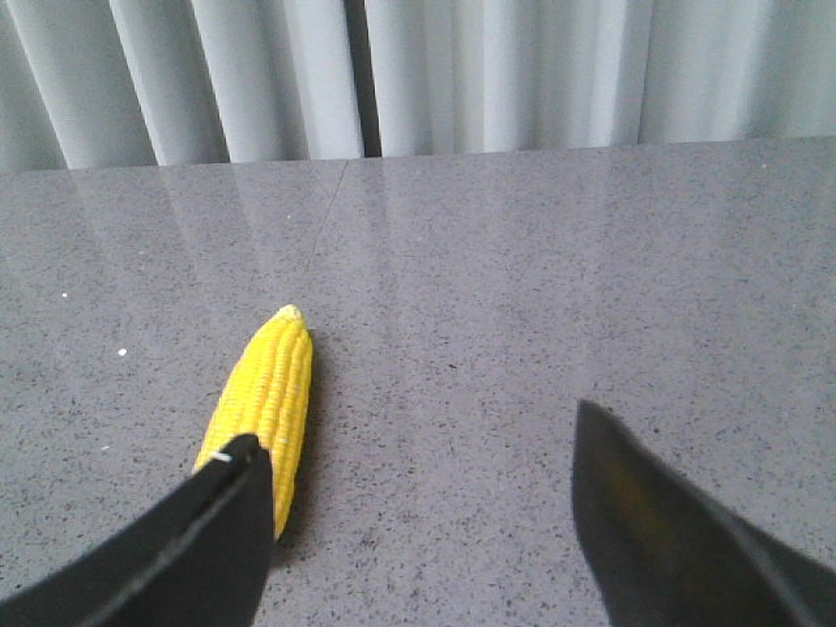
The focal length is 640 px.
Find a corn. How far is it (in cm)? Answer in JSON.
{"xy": [263, 401], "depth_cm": 33.5}
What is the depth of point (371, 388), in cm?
40.7
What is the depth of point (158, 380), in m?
0.427
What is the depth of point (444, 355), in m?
0.428
